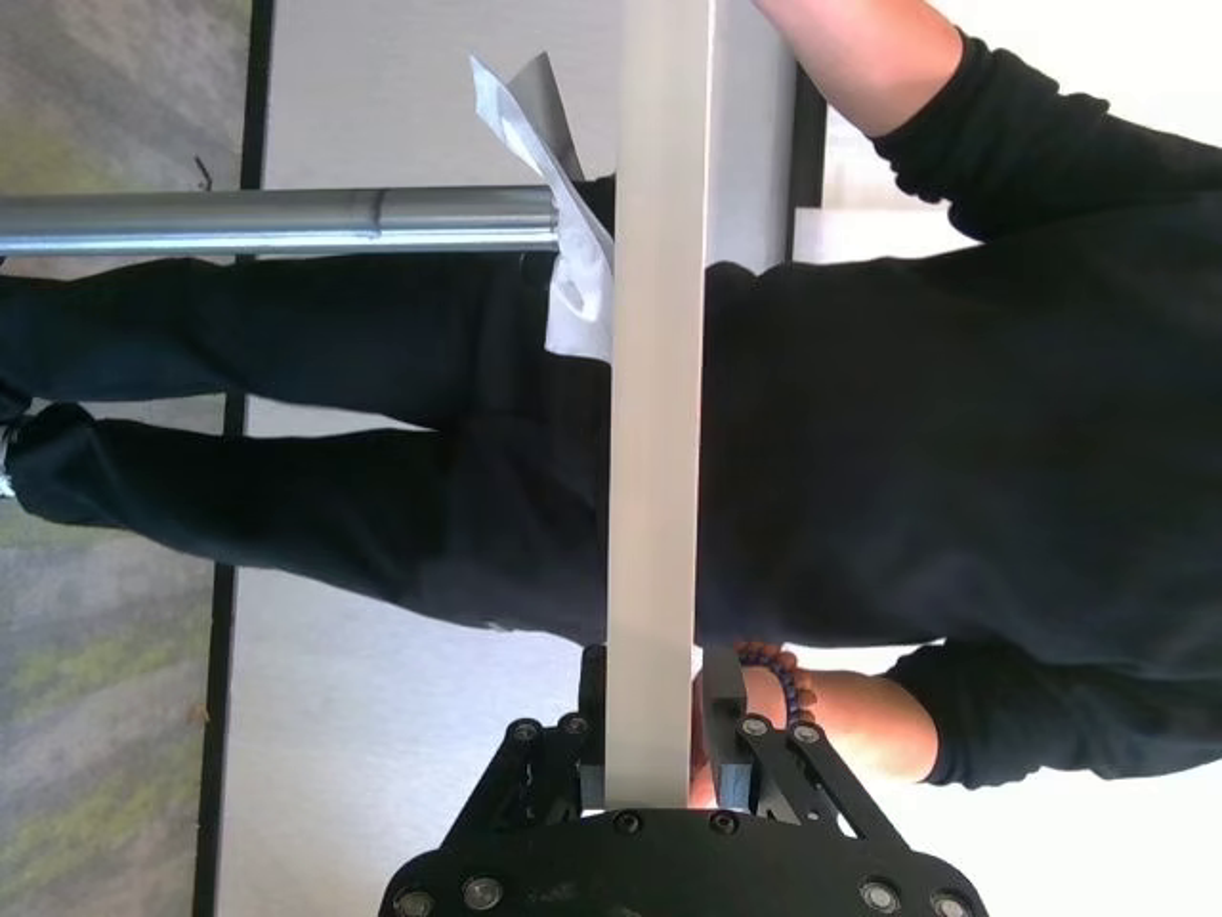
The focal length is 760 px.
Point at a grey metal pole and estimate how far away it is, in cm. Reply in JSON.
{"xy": [392, 218], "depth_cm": 32.9}
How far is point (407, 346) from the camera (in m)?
0.713
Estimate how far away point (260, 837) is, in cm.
137.8
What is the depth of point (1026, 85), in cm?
57.1
